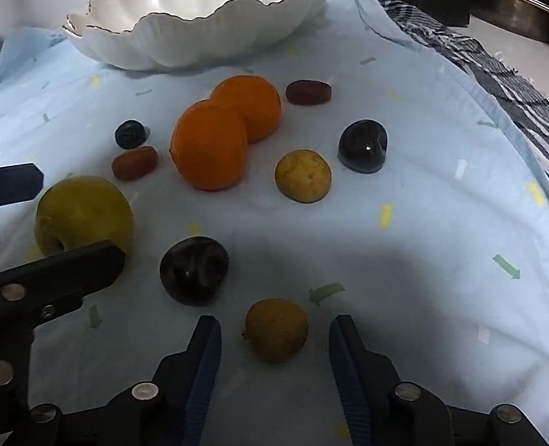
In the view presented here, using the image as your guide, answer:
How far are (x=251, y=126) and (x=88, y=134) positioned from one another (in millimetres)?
137

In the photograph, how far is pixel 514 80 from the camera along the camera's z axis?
26.4 cm

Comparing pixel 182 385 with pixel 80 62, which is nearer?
pixel 182 385

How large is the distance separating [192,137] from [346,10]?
33.0 cm

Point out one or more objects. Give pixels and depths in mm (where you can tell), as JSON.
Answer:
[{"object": "small tan longan", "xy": [276, 329], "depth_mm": 117}, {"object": "glossy dark plum", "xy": [361, 146], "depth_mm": 176}, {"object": "scalloped white bowl", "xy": [211, 7]}, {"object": "reddish-brown jujube", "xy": [309, 91], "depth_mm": 229}, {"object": "pale blue cloth", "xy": [440, 294], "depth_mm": 131}, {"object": "small dark plum", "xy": [131, 134], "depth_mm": 216}]

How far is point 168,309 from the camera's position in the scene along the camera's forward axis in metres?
0.14

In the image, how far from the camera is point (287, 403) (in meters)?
0.11

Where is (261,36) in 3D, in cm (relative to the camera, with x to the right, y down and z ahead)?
(-1.1, -15.4, 26.4)

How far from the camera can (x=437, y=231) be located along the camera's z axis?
154mm

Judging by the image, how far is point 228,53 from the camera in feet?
0.88

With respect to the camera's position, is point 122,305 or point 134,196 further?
point 134,196

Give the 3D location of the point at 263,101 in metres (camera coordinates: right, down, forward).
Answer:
(-0.006, -0.069, 0.194)

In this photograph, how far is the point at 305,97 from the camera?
0.754 feet

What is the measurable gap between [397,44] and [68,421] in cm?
35.8

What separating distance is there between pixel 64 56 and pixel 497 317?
0.52 m

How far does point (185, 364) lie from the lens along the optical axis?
8.7cm

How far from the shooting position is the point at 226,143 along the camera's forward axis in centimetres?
16.2
